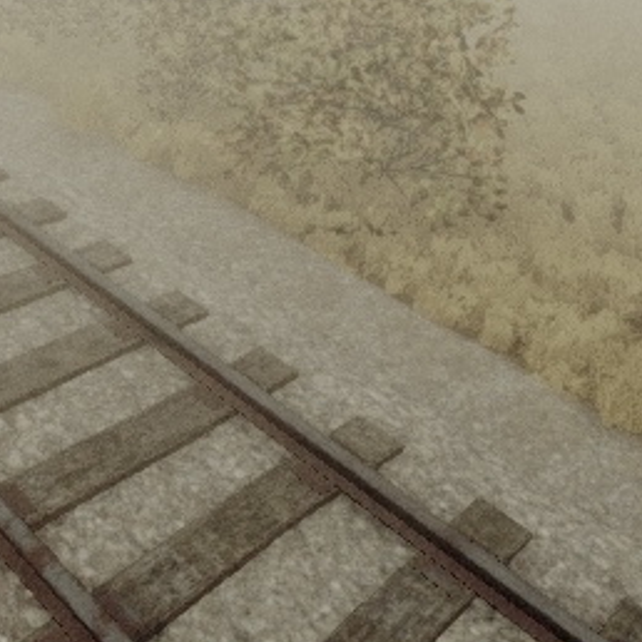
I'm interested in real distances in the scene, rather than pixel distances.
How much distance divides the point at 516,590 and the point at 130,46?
36.8ft

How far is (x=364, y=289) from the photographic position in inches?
287

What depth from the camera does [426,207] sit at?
9073 millimetres

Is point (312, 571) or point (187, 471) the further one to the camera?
point (187, 471)

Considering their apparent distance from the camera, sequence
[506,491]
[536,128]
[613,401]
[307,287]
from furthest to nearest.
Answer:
1. [536,128]
2. [307,287]
3. [613,401]
4. [506,491]

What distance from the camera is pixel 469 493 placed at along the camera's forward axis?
5.09m

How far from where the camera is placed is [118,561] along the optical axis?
4782 mm

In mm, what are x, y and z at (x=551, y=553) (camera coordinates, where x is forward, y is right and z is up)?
(4697, 1379, -1372)

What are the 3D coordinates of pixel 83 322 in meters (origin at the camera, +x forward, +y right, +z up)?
(6.57, -1.72, 0.03)

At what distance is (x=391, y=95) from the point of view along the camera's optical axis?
7.56 meters

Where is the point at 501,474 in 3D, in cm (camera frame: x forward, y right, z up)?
(528, 122, -101)

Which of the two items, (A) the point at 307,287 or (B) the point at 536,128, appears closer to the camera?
(A) the point at 307,287

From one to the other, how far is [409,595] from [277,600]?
27.4 inches

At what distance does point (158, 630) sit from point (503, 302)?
4300 mm

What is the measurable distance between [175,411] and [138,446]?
1.17ft

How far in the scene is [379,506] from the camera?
4916mm

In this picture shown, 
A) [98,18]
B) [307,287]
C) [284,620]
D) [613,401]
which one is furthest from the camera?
[98,18]

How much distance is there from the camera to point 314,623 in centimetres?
442

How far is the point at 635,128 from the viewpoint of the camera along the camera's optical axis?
11.4m

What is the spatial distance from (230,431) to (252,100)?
3824mm

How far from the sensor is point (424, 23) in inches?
303

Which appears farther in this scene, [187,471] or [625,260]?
[625,260]

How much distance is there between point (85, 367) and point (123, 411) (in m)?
0.53
